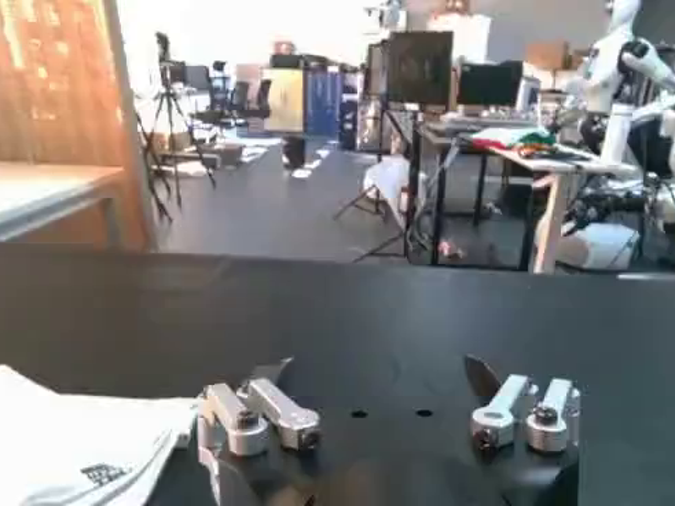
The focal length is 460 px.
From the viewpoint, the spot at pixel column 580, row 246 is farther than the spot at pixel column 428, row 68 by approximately 1.5 feet.
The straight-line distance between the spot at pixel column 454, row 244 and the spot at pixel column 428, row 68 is 4.2 feet.
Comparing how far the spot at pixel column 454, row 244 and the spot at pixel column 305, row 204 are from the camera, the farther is the spot at pixel column 305, row 204.
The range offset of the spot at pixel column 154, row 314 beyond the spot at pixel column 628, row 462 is 0.7 feet.
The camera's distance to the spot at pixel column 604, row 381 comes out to 1.3 feet.
